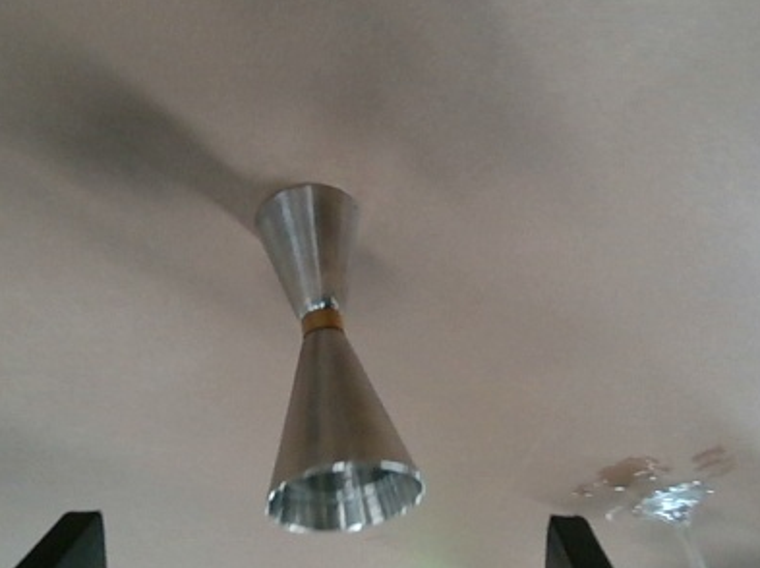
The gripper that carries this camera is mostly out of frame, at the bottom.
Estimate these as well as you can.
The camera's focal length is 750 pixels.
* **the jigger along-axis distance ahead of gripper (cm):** 6.0
